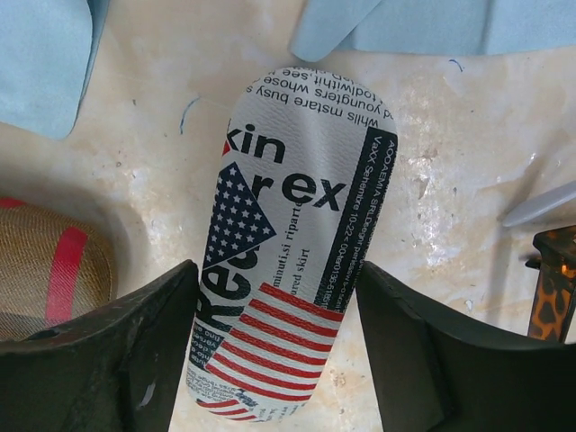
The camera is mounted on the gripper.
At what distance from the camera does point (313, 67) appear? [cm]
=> 13.7 cm
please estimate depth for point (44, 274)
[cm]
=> 14.1 cm
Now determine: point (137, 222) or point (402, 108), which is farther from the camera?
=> point (137, 222)
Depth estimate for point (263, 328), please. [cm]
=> 13.4 cm
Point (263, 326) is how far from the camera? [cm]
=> 13.4 cm
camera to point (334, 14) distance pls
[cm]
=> 12.7 cm
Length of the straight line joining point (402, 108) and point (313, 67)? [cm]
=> 3.9 cm
